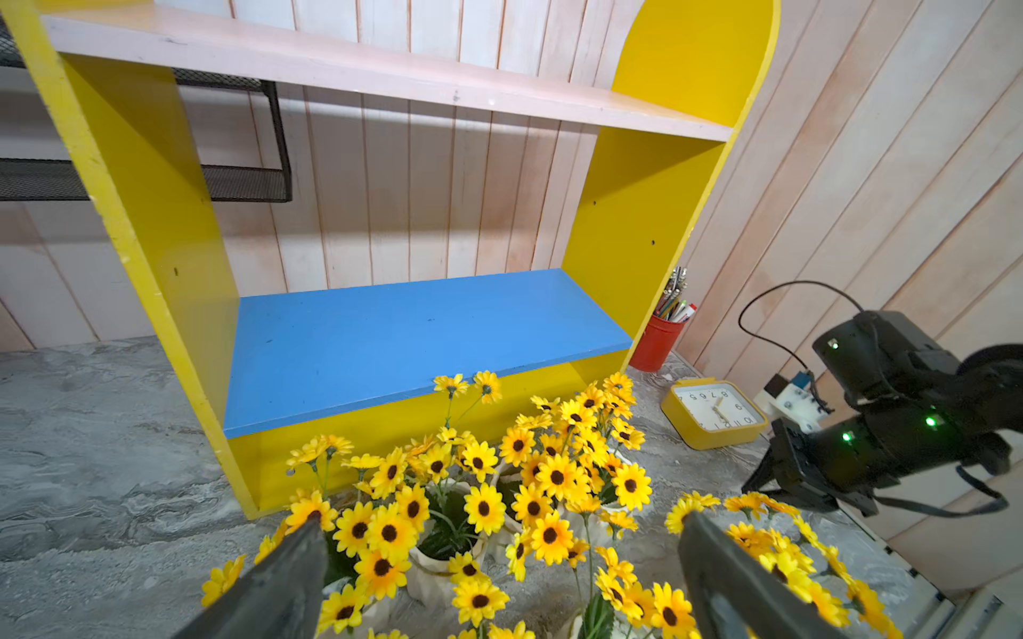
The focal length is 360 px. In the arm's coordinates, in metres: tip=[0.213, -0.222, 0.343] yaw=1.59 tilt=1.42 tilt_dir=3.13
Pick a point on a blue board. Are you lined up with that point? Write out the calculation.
Blue board: pixel (339, 351)
Spot straight below the gripper: below the image
Offset right in the image ≈ -0.152 m
Offset up in the image ≈ 0.257 m
Image right, in the arm's axes = (cos(yaw), sin(yaw)) = (cos(1.59), sin(1.59)) = (-0.019, 1.000)
Image up, in the arm's axes = (-sin(yaw), cos(yaw)) = (-1.000, -0.019)
Move = offset right × image right + offset up × image up = -0.152 × (-0.019, 1.000) + 0.257 × (-1.000, -0.019) = (-0.254, -0.157) m
Goal = tip + move = (0.213, -0.222) + (-0.254, -0.157) = (-0.041, -0.379) m
Distance to move = √((-0.254)² + (-0.157)²) = 0.299 m
Lined up (within 0.02 m)? 0.299 ≥ 0.02, so no
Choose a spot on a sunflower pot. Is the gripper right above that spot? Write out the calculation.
Sunflower pot: pixel (431, 589)
Spot straight below the gripper: below the image
Offset right in the image ≈ -0.019 m
Offset up in the image ≈ 0.086 m
Image right, in the arm's axes = (cos(yaw), sin(yaw)) = (cos(1.59), sin(1.59)) = (-0.019, 1.000)
Image up, in the arm's axes = (-sin(yaw), cos(yaw)) = (-1.000, -0.019)
Move = offset right × image right + offset up × image up = -0.019 × (-0.019, 1.000) + 0.086 × (-1.000, -0.019) = (-0.086, -0.021) m
Goal = tip + move = (0.213, -0.222) + (-0.086, -0.021) = (0.127, -0.243) m
Distance to move = √((-0.086)² + (-0.021)²) = 0.089 m
Lined up (within 0.02 m)? 0.089 ≥ 0.02, so no
